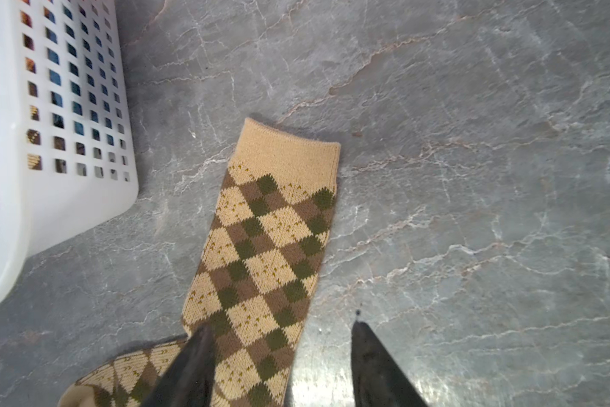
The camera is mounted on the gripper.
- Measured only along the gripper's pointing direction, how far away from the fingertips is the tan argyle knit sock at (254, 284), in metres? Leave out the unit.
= 0.073
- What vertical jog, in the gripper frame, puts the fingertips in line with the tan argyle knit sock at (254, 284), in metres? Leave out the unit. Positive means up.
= -0.049
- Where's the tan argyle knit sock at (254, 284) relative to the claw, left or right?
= left
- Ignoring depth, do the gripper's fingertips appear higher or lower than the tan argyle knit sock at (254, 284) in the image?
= lower
